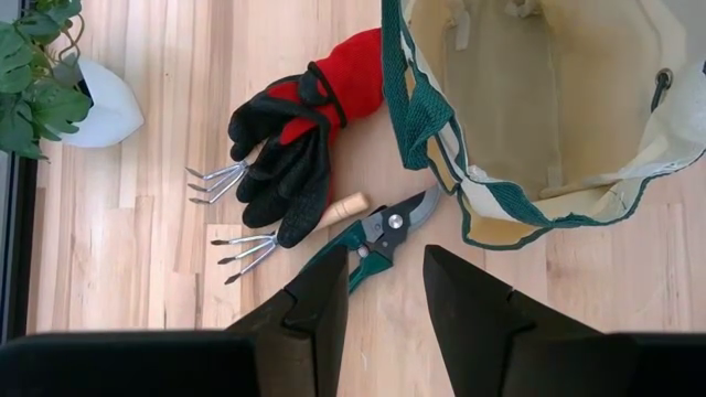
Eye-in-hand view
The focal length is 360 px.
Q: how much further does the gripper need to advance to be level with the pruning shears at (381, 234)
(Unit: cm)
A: 18.8 centimetres
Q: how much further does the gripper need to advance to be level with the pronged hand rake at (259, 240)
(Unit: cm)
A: 22.4 centimetres
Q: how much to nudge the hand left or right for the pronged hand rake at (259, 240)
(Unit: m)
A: Left by 0.107 metres
